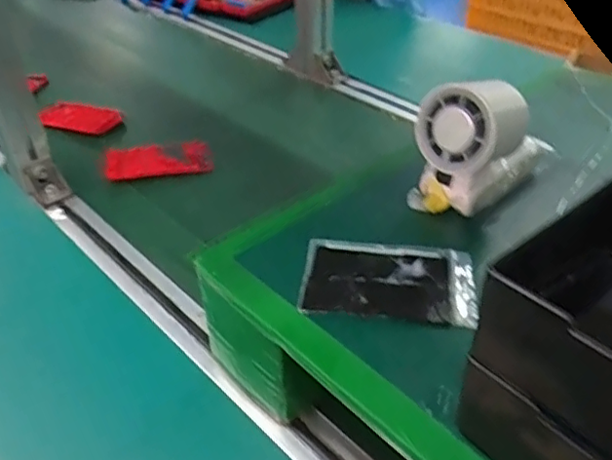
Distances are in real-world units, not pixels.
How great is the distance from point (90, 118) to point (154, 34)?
36.2 cm

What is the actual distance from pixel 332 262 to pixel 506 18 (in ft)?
4.948

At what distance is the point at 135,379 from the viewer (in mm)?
873

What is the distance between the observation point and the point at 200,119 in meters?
0.892

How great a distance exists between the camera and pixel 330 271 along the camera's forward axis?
0.401 meters

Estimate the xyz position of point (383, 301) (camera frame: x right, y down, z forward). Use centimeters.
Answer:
(4.9, 4.5, 38.0)

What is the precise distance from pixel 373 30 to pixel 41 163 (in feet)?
2.769

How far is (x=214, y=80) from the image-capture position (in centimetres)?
107.7

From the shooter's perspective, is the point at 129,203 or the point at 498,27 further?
the point at 498,27

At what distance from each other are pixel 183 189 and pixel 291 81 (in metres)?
0.299

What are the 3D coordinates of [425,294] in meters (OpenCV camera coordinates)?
(0.077, 0.042, 0.386)

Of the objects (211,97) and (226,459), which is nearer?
(226,459)

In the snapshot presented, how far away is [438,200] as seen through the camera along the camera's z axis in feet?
1.476

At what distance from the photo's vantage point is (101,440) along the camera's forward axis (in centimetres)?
87.7

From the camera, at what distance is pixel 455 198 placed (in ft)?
1.455

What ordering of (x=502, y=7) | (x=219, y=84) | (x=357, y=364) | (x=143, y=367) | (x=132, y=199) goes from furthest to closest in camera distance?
1. (x=502, y=7)
2. (x=219, y=84)
3. (x=143, y=367)
4. (x=132, y=199)
5. (x=357, y=364)

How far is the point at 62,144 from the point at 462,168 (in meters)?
0.548

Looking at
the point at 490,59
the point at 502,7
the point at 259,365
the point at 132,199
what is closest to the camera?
the point at 259,365

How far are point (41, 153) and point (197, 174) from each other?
0.549 ft

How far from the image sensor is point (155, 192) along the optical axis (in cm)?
69.7

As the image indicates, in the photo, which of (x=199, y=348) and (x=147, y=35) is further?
(x=147, y=35)

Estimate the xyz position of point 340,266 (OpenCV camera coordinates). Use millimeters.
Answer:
(23, 25, 406)

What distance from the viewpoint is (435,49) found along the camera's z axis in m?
1.167
